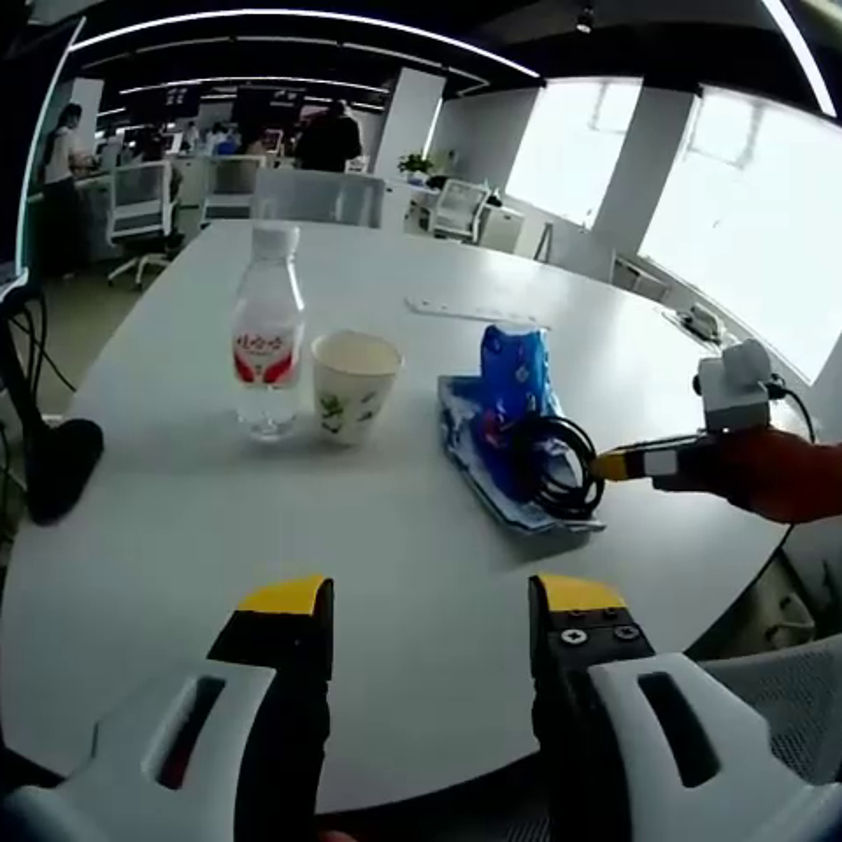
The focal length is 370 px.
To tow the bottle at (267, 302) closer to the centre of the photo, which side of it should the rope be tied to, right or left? right
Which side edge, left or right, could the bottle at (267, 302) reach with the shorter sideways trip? left
